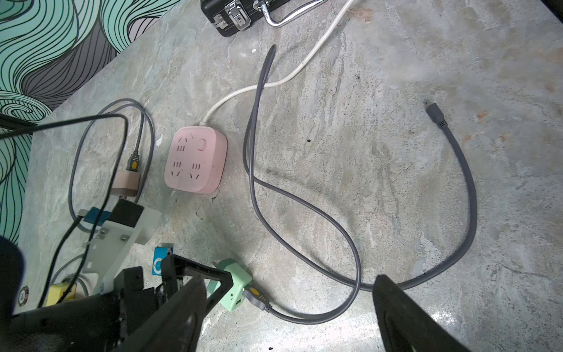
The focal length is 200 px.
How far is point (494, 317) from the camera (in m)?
0.177
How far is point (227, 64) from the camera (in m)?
0.369
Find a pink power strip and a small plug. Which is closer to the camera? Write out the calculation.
Pink power strip: at (194, 167), depth ≈ 30.6 cm
Small plug: at (435, 113), depth ≈ 21.9 cm
Comparison: 21.9 < 30.6
Closer to the camera: small plug
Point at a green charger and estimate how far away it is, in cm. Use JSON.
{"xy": [231, 299], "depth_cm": 24.9}
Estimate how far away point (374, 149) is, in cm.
24.4
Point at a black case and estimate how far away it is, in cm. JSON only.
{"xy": [220, 11], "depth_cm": 33.0}
